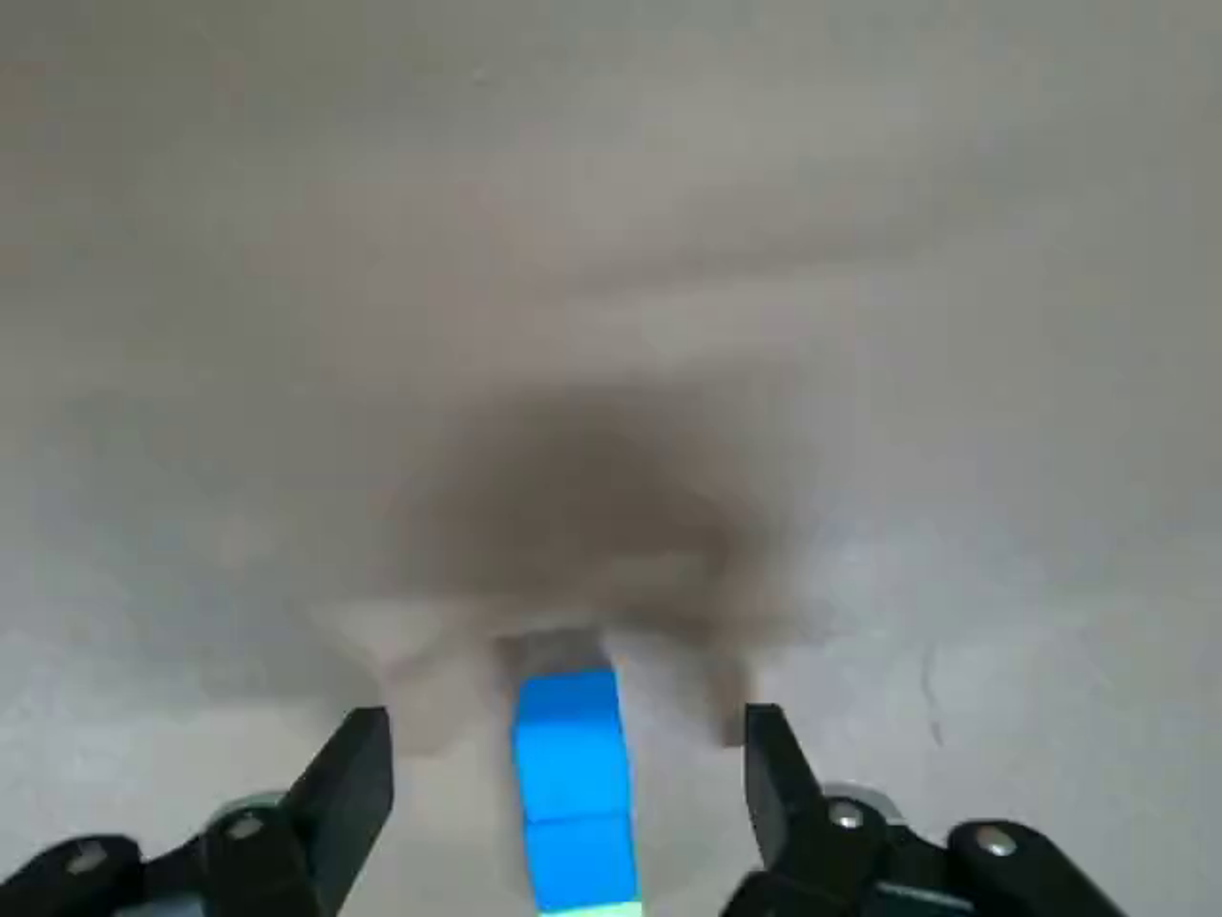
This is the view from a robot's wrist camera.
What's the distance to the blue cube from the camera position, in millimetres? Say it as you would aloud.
One hundred thirty-six millimetres.

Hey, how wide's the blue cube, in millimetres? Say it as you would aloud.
Twenty millimetres.

